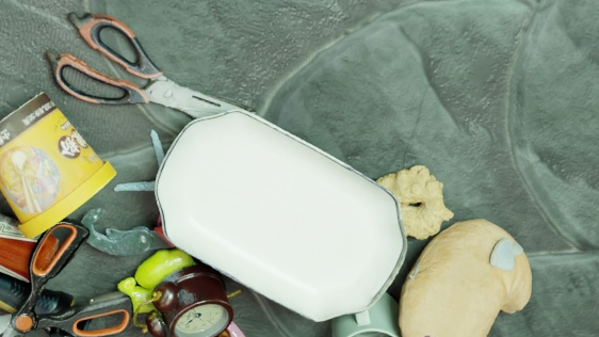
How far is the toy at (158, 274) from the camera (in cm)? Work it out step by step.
Edges: (133, 312), (193, 258)
True span ≈ 9.2 cm
Apparent span = √((193 − 133)² + (312 − 258)²) = 81 px
Focal length ≈ 980 px
Depth = focal length × true span / apparent span = 980 × 9.2 / 81 = 111.3 cm
